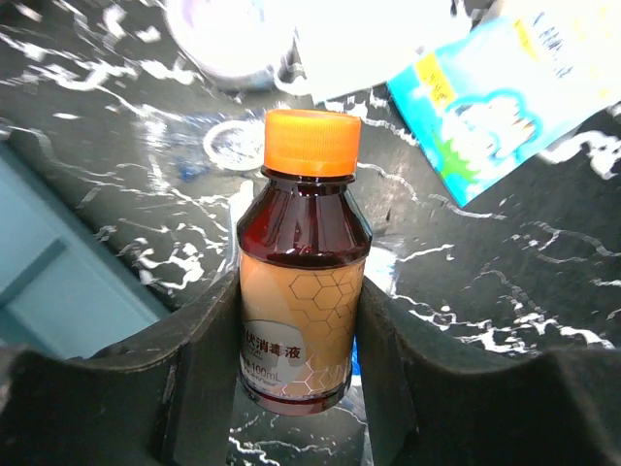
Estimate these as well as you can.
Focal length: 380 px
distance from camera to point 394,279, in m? 0.251
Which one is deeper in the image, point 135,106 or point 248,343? point 135,106
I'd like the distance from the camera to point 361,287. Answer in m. 0.128
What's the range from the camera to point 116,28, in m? 0.219
